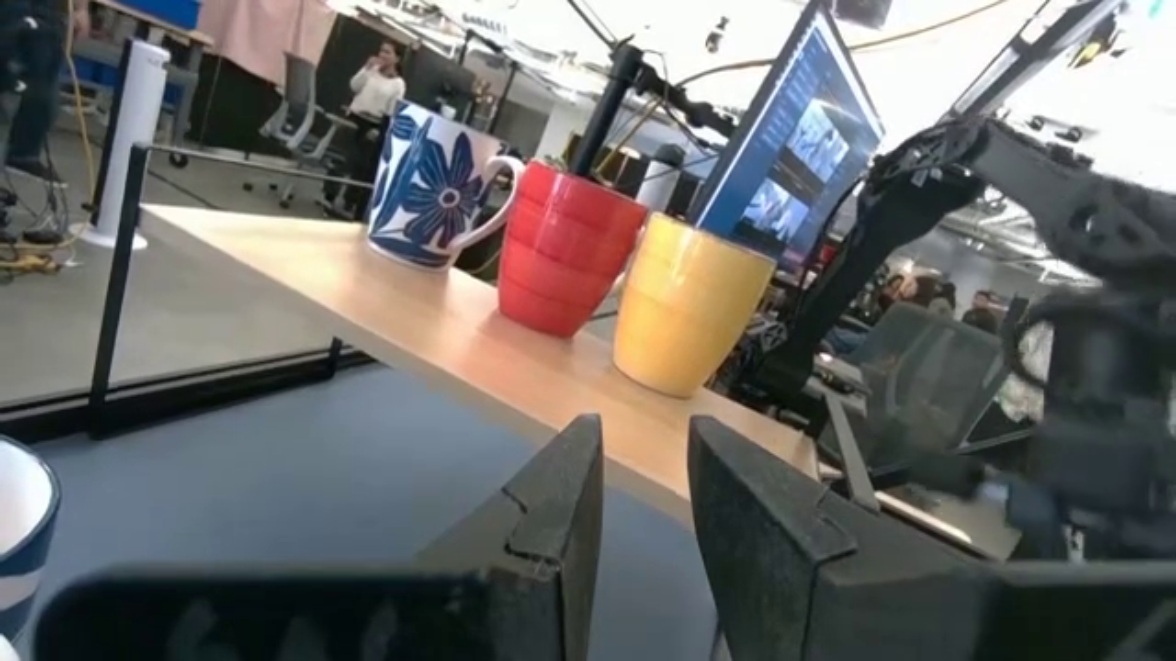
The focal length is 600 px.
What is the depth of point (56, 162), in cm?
344.2
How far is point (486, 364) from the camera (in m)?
0.314
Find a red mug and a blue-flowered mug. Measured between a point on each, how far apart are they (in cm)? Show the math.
Red mug: at (574, 221), depth ≈ 38.0 cm
Blue-flowered mug: at (443, 158), depth ≈ 41.6 cm
Gap across the image ≈ 10.6 cm
Depth gap = 41.6 - 38.0 = 3.6 cm
Straight-line distance = sqrt(gap across the image^2 + depth gap^2) = sqrt(10.6^2 + 3.6^2) = 11.2 cm
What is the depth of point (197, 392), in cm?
42.5
